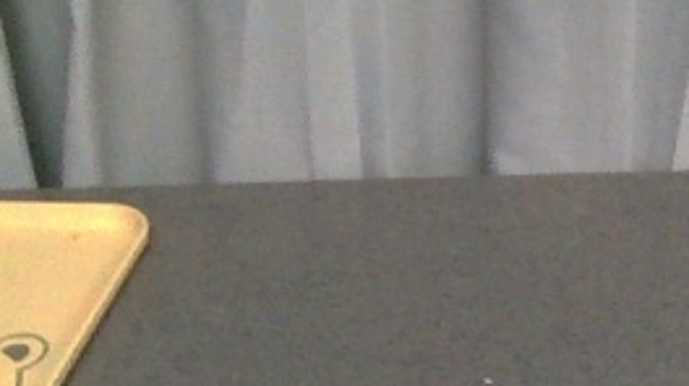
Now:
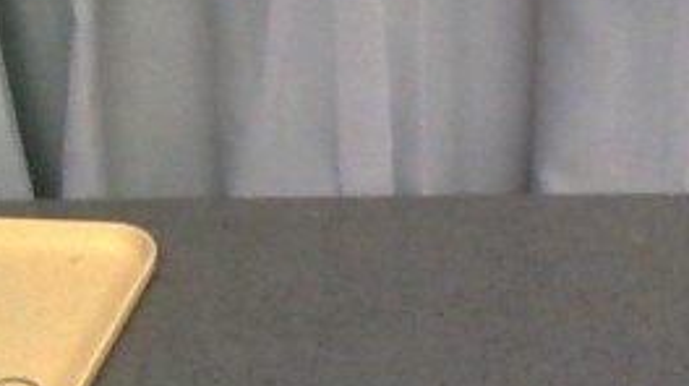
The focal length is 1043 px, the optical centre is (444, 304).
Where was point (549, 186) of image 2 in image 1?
[502, 168]
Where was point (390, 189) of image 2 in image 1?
[358, 172]
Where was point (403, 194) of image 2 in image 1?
[370, 177]
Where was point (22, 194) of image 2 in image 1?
[26, 183]
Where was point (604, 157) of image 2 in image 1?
[550, 140]
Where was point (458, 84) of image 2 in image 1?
[417, 77]
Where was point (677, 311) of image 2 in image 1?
[611, 270]
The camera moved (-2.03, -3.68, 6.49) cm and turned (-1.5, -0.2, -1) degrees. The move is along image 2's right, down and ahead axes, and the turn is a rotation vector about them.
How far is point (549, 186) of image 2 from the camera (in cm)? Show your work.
Match in image 1: (502, 168)
Lens distortion: small
With the camera's turn undone = (502, 168) rotated by (1.5, 0.2, 1) degrees = (508, 141)
Parallax in y = 141 - 186 = -45 px
Pixels from centre = 141 - 304 = -163 px
Depth = (focal length * move down - pixels from centre * move ahead) / parallax = (1043 * (-3.68) - (-163) * 6.49) / (-45) = (-3838.24 - (-1057.87)) / (-45) = -2780.37 / (-45) = 61.8 cm
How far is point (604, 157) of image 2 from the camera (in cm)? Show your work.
Match in image 1: (550, 140)
Lens distortion: small
With the camera's turn undone = (550, 140) rotated by (1.5, 0.2, 1) degrees = (557, 114)
Parallax in x = 557 - 604 = -47 px
Pixels from centre = 557 - 444 = 113 px
Depth = (focal length * move right - pixels from centre * move ahead) / parallax = (1043 * (-2.03) - 113 * 6.49) / (-47) = (-2117.29 - 733.37) / (-47) = -2850.66 / (-47) = 60.7 cm
